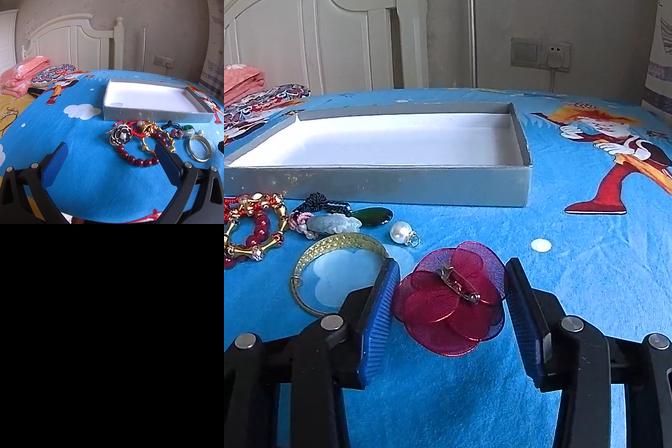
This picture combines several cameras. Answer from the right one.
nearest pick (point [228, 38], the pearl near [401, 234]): The pearl near [401, 234].
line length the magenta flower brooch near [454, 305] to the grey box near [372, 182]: 13.4 centimeters.
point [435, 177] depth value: 19.7 centimeters.
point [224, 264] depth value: 15.7 centimeters.
